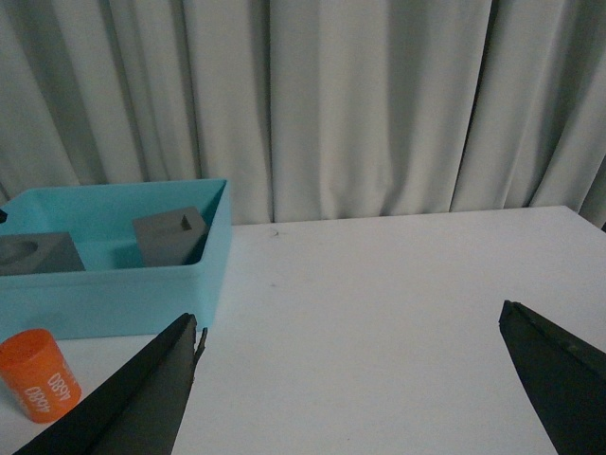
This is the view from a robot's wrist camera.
Query: Fingertips: closer than 22 centimetres to the orange cylinder?
Result: no
